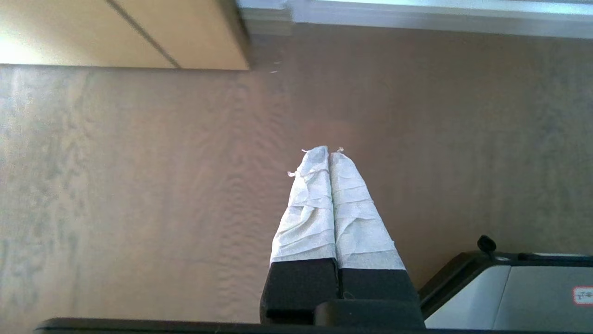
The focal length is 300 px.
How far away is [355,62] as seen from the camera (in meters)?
0.691

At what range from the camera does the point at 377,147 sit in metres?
0.677

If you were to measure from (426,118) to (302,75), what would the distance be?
0.298m

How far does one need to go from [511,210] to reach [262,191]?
54.9 centimetres

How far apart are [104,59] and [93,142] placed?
0.189 m

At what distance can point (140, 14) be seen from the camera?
479 millimetres

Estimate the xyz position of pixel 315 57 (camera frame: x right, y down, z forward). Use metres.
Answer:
(0.040, -0.261, 0.695)

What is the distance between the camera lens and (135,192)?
68.2 centimetres

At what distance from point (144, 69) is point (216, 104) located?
0.627 ft

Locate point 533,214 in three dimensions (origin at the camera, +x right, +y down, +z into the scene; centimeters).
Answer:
(51.6, 9.5, 65.6)

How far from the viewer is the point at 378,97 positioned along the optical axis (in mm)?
684

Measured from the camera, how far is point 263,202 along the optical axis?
672 mm

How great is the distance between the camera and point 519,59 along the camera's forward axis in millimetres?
679

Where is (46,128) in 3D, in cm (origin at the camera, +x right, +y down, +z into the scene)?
(-59.1, -9.9, 70.0)

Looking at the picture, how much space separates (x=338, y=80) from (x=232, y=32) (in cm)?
26.6

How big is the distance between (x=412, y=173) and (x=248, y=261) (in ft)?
1.351

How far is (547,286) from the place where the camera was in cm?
39.4

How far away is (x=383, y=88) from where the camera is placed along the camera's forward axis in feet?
2.247
